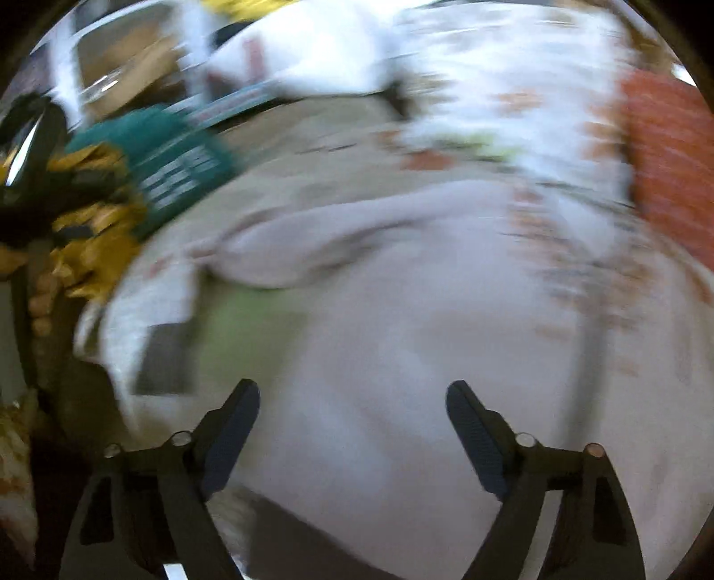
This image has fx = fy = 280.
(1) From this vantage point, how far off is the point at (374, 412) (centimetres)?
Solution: Approx. 16.2 cm
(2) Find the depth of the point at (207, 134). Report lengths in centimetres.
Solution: Approx. 38.3 cm
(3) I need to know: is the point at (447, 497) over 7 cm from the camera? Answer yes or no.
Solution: Yes
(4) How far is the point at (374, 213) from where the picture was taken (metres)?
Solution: Approx. 0.299 m
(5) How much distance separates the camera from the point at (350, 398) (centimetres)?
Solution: Approx. 16.9 cm
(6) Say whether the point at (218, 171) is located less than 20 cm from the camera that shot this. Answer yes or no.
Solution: No
